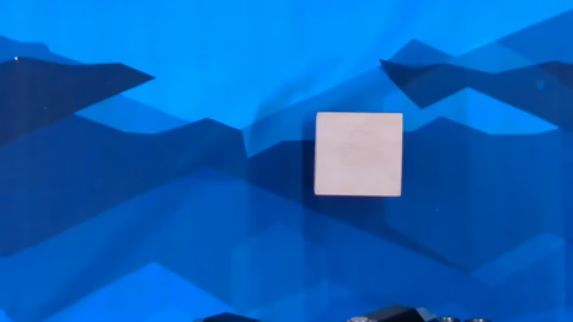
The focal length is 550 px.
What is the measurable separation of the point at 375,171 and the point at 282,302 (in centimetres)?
13.8

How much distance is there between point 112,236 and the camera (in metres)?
0.451

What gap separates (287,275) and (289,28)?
0.649ft

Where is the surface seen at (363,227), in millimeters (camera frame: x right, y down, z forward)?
(62, 54, 444)

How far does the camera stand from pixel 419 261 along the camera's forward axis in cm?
44.2

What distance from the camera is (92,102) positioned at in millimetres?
451

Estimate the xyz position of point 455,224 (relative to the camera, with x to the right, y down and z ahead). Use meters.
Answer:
(0.136, 0.051, 0.441)

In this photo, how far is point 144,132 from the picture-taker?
450mm

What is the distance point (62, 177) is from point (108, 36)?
0.118m

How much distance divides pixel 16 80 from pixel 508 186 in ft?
1.313

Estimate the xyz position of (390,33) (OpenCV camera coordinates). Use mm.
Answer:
(83, -102, 442)

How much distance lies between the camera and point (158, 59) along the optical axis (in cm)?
44.9

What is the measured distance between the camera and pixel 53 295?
453 millimetres

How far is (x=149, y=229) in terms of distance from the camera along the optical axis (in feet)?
1.477

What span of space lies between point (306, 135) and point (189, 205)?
10.9cm

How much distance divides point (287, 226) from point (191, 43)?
0.165 meters

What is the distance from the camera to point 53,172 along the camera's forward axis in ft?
1.484

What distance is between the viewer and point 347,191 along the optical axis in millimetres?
392
